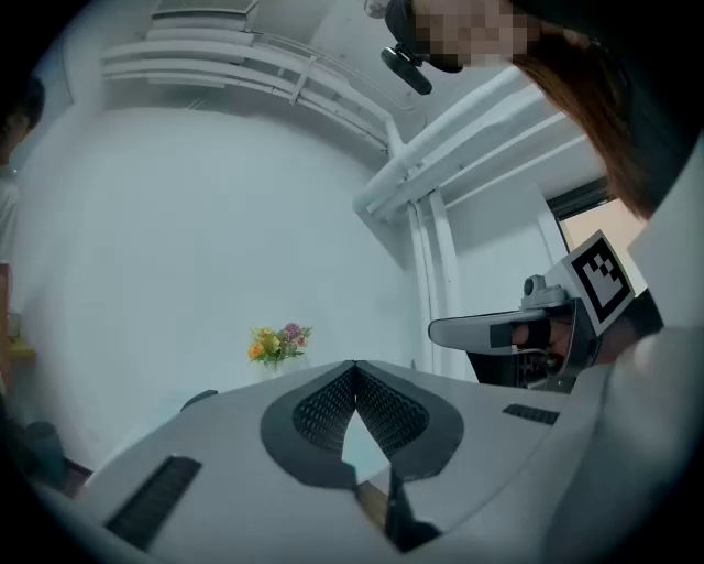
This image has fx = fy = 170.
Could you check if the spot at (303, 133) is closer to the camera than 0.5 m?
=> Nope
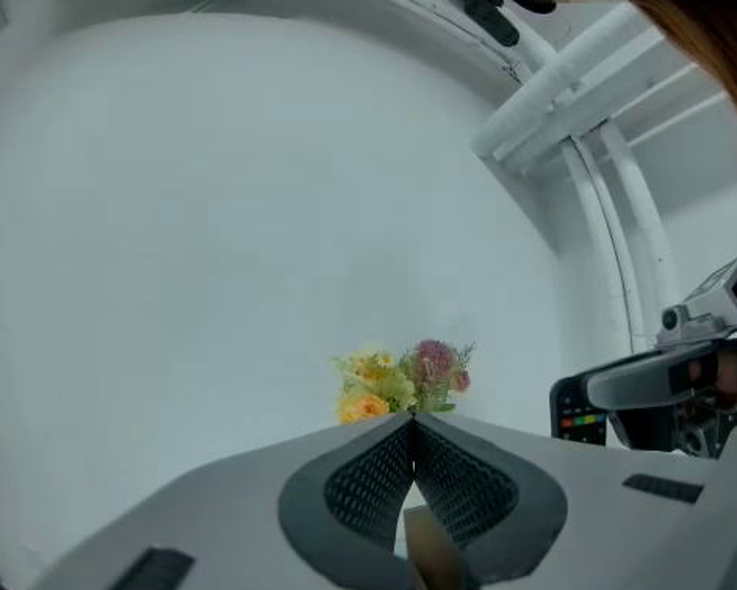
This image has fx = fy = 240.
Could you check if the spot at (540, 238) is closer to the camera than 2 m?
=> Yep
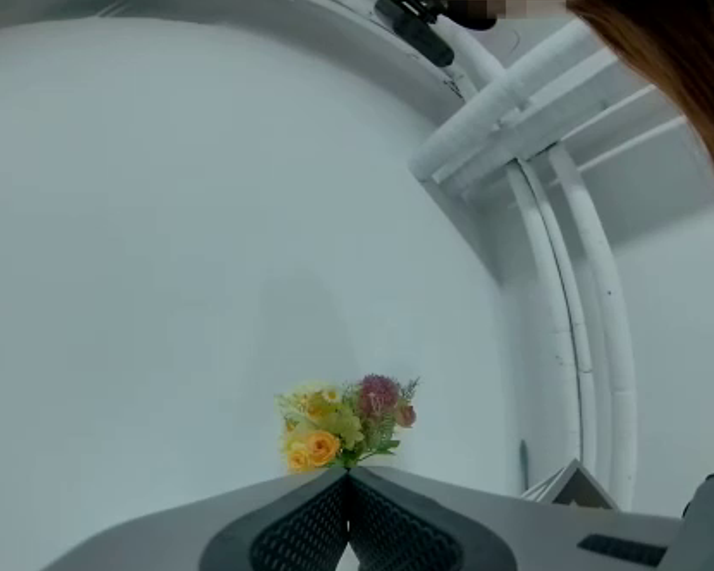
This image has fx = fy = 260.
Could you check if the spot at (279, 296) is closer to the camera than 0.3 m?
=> Nope
